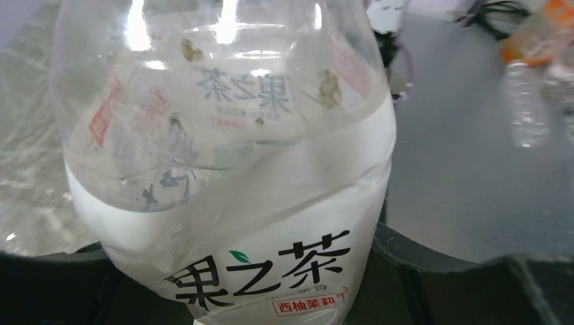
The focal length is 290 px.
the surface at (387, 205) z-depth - 20.4 in.
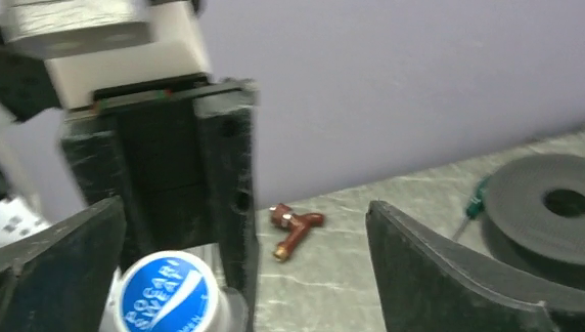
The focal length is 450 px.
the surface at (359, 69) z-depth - 26.9 in.
